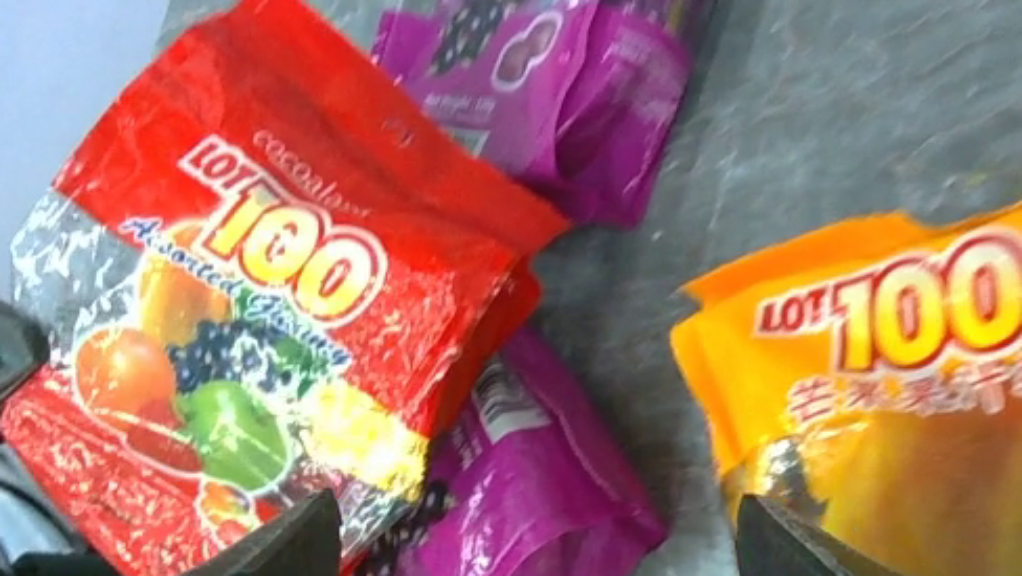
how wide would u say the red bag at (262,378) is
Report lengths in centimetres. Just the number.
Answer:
14.1
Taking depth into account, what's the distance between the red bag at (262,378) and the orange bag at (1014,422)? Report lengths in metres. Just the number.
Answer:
0.194
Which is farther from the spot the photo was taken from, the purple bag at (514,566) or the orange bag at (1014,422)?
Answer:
purple bag
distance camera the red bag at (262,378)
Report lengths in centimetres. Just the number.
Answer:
24.0
